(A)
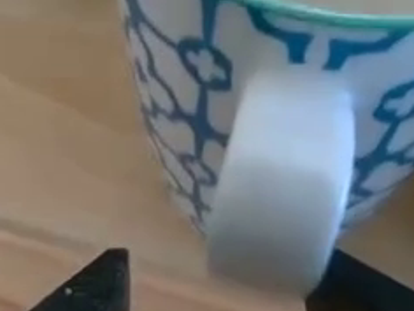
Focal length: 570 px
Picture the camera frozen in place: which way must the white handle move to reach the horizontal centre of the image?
left

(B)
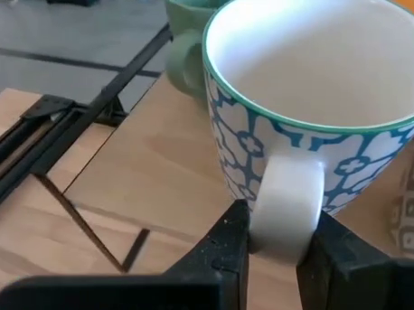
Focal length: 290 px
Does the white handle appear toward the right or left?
right

